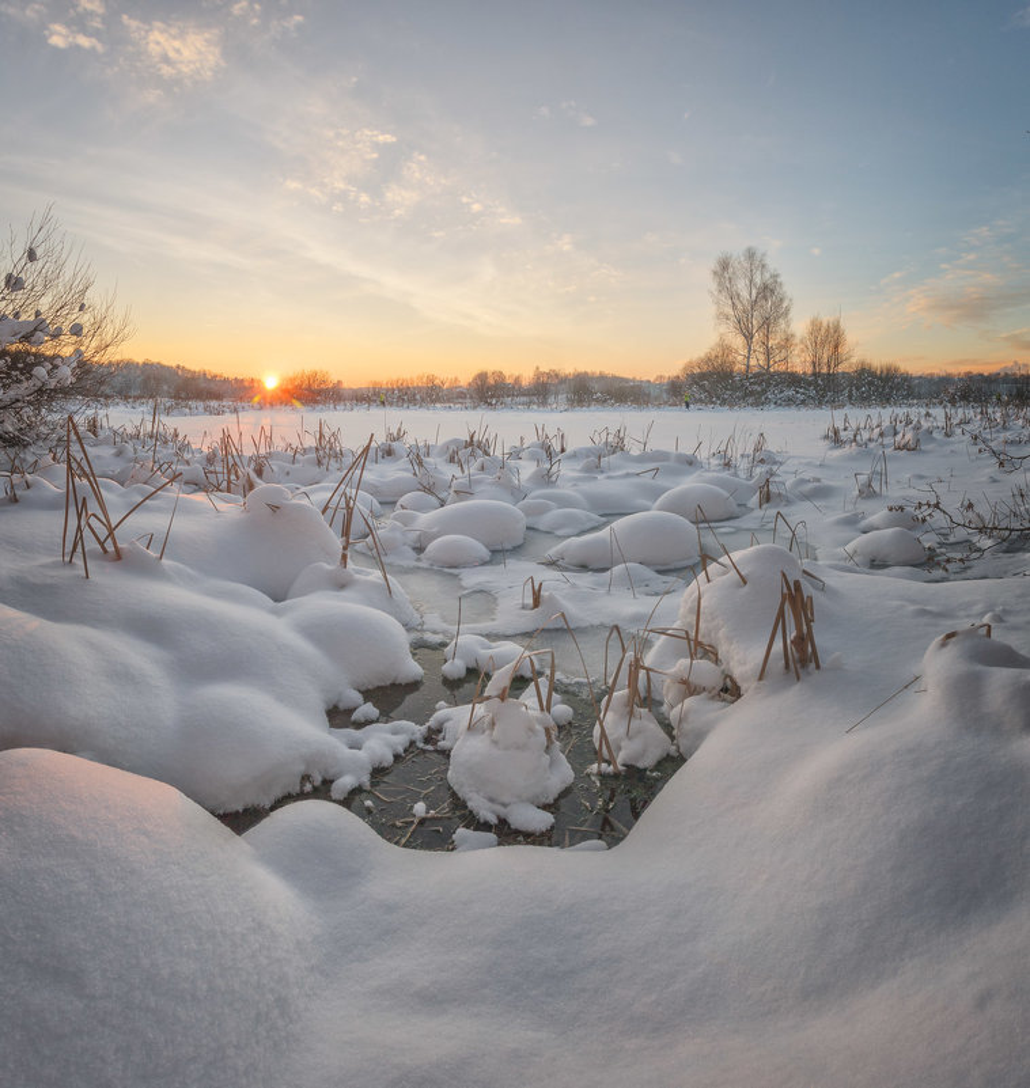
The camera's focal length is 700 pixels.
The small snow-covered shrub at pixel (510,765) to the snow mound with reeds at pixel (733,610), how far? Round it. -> 105cm.
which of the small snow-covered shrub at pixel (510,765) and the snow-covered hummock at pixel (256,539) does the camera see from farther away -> The snow-covered hummock.
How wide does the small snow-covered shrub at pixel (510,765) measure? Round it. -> 45cm.
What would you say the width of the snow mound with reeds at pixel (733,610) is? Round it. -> 62cm.
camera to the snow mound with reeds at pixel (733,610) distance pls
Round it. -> 266cm.
